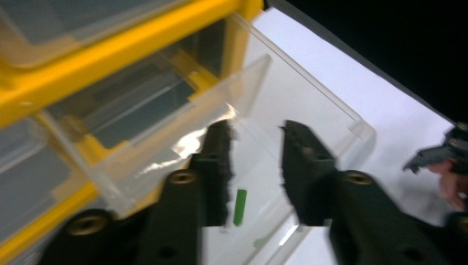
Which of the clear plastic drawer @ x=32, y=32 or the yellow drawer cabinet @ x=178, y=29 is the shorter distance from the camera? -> clear plastic drawer
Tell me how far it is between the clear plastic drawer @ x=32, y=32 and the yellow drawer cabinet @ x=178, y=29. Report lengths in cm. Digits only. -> 6.0
